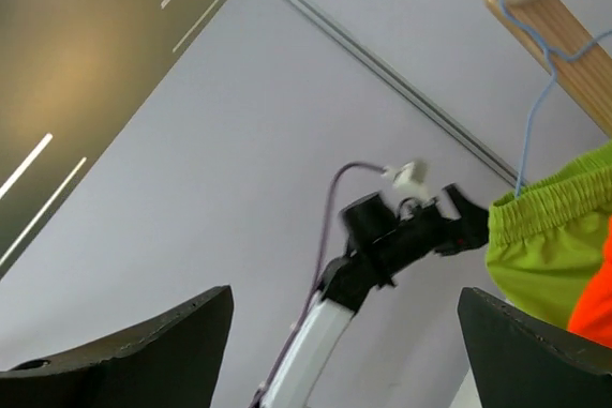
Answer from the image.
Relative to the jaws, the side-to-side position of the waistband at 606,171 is 23.7 cm right.
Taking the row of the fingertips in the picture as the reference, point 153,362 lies below it.
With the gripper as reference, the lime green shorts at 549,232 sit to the right.
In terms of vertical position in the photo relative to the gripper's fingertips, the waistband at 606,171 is further up.
